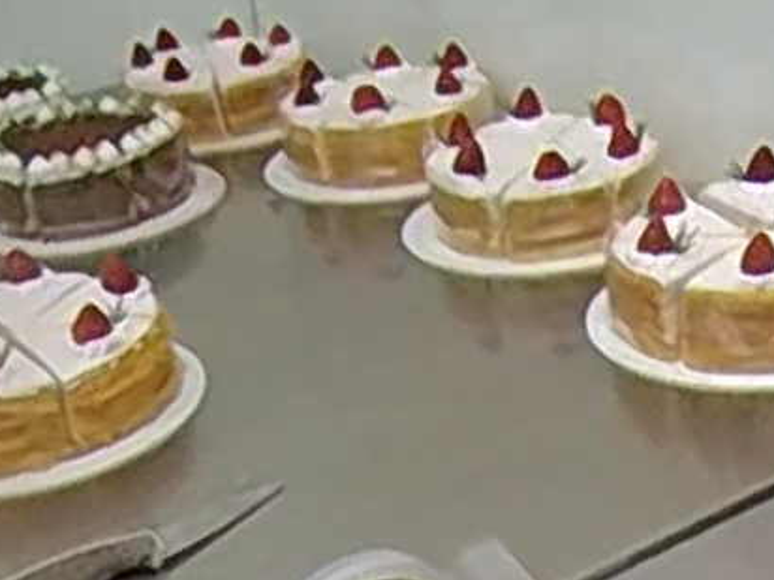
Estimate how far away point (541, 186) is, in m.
1.033
